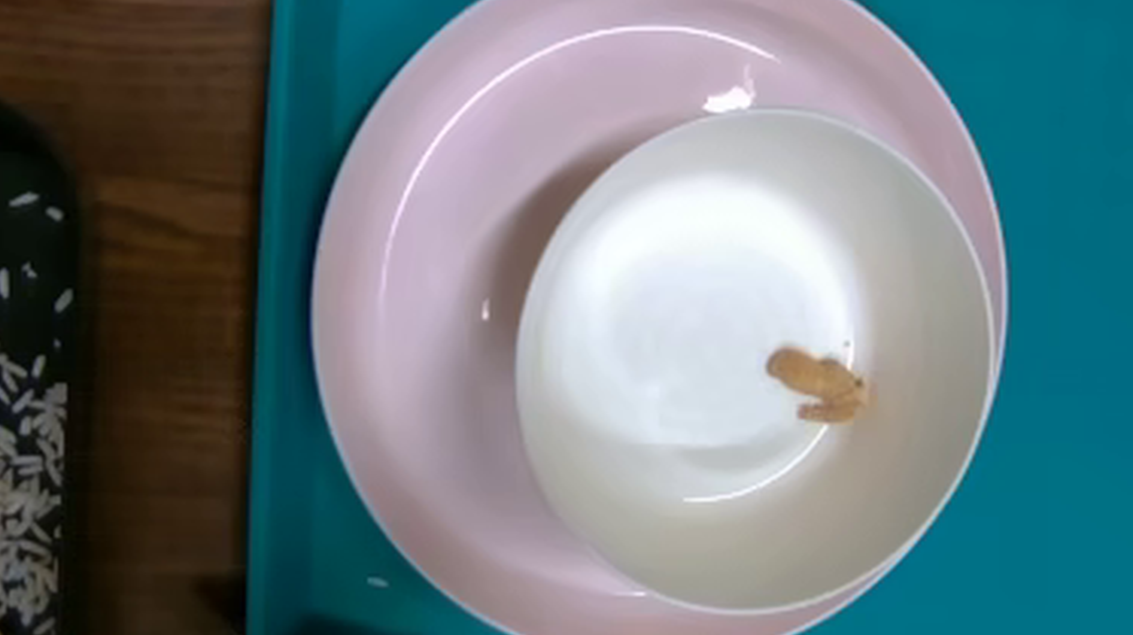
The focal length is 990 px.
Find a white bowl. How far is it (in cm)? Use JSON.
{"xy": [763, 238], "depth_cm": 27.1}
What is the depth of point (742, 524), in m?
0.275
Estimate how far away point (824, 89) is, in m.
0.264
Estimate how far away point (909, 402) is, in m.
0.270
